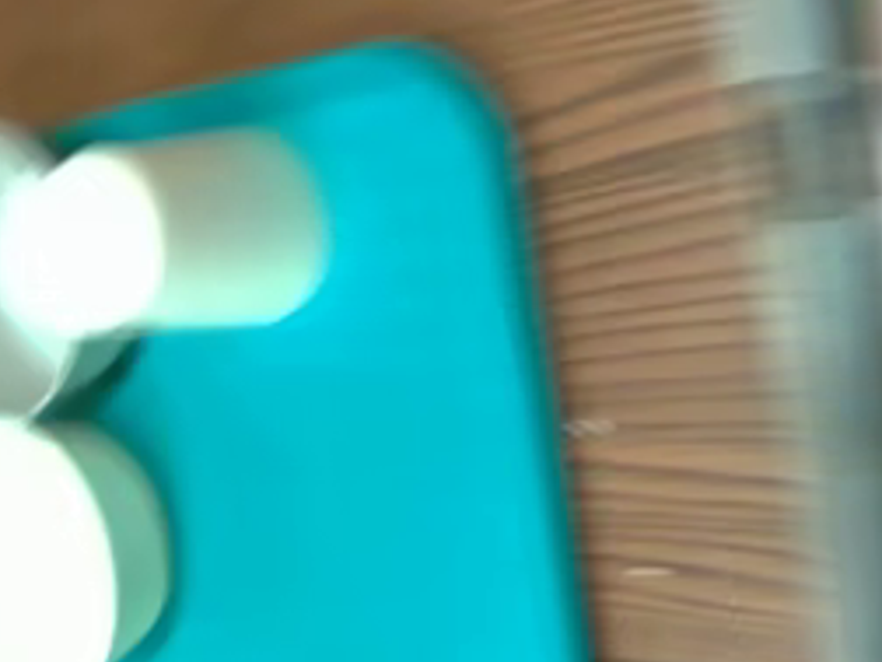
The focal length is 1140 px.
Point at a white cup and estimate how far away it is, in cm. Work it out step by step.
Pixel: (162, 232)
Edge pixels: (156, 142), (166, 327)
Apparent size = sqrt((166 - 156)^2 + (327 - 142)^2) = 185 px
Actual size ≈ 6.2 cm
Depth = focal length * actual size / apparent size = 1140 * 6.2 / 185 = 38.2 cm
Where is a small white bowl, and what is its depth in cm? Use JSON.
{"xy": [47, 516], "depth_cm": 49.3}
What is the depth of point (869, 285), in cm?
31.5
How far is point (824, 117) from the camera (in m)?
0.319
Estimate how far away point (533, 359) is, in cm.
37.3
